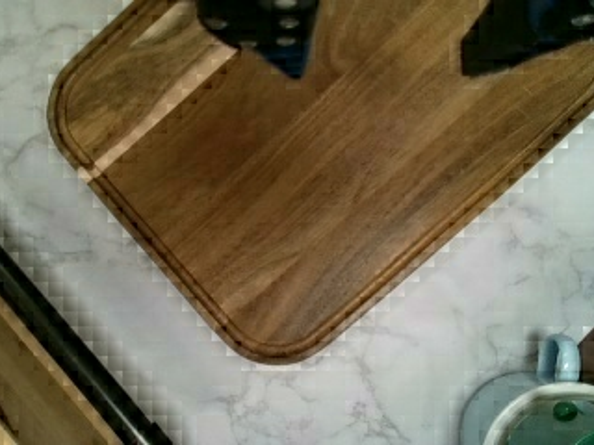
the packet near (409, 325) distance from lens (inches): not in frame
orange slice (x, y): no orange slice visible
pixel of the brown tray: (316, 203)
